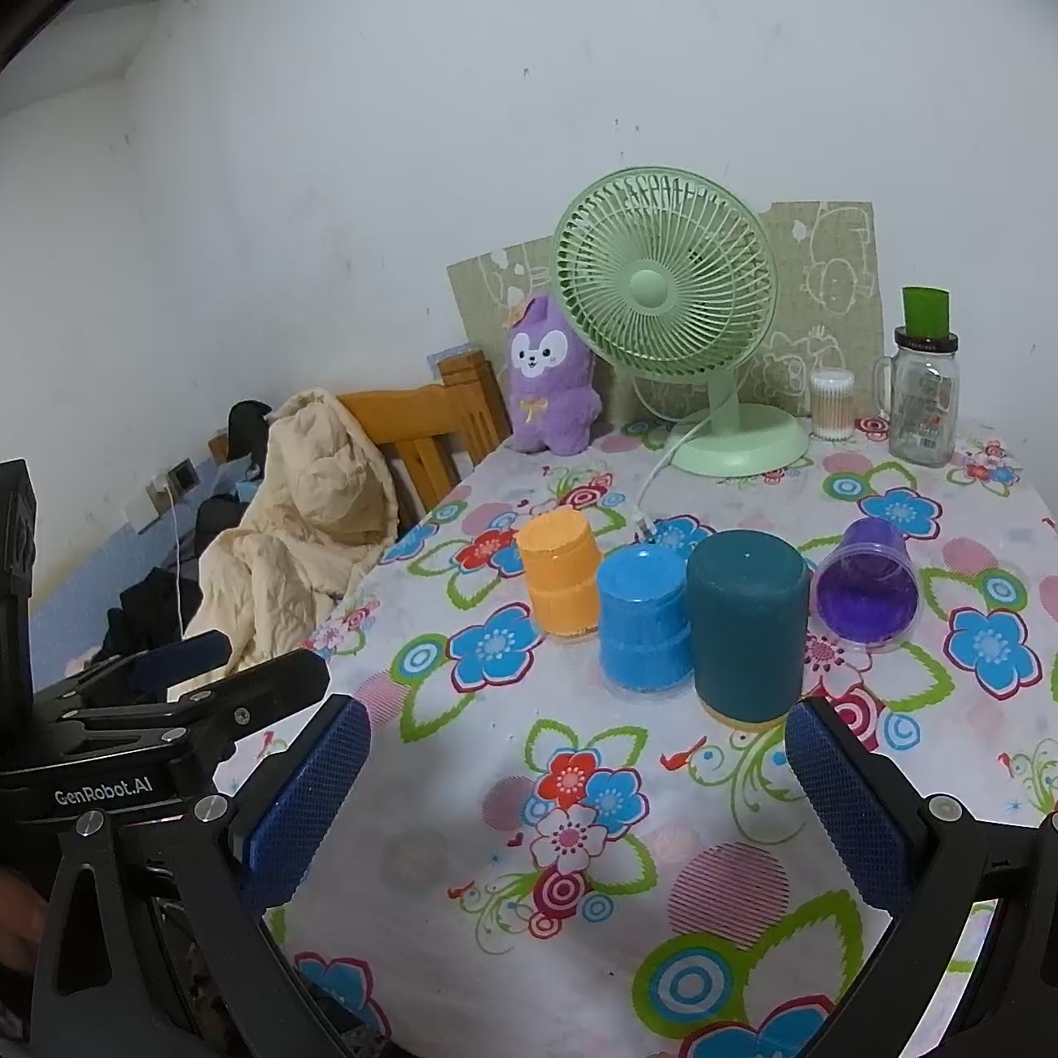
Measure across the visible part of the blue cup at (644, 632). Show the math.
Real size ≈ 9.4 cm
Edge pixels: (641, 543), (646, 691)
Apparent size = sqrt((646 - 641)^2 + (691 - 543)^2) = 148 px
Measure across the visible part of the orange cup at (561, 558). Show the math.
Real size ≈ 9.5 cm
Edge pixels: (550, 511), (580, 637)
Apparent size = sqrt((580 - 550)^2 + (637 - 511)^2) = 130 px
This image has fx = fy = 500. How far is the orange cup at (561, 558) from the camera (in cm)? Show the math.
Depth = focal length * real size / apparent size = 500 * 9.5 / 130 = 36.5 cm
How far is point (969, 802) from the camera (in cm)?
18.5
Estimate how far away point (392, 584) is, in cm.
50.7
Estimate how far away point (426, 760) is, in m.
0.313
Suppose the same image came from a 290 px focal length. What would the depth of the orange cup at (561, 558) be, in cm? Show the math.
Depth = focal length * real size / apparent size = 290 * 9.5 / 130 = 21.2 cm
